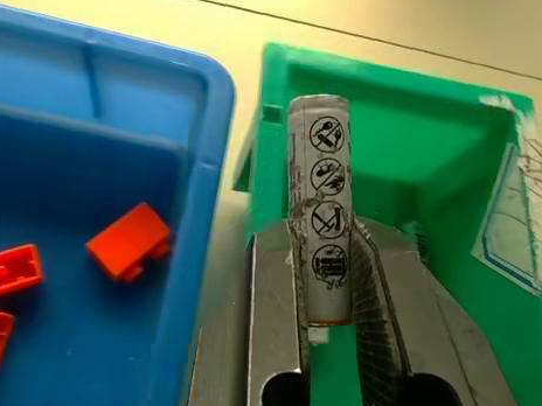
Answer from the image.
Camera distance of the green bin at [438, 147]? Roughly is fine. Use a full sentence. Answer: The distance between the lens and the green bin at [438, 147] is 23cm.
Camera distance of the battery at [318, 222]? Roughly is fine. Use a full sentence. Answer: The distance between the lens and the battery at [318, 222] is 10cm.
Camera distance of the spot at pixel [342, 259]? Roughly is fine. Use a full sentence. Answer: The distance between the lens and the spot at pixel [342, 259] is 9cm.
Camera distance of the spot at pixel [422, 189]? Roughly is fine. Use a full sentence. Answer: The distance between the lens and the spot at pixel [422, 189] is 26cm.
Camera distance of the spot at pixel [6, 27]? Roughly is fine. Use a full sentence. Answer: The distance between the lens and the spot at pixel [6, 27] is 17cm.
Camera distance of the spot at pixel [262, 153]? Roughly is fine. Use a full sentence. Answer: The distance between the lens and the spot at pixel [262, 153] is 17cm.
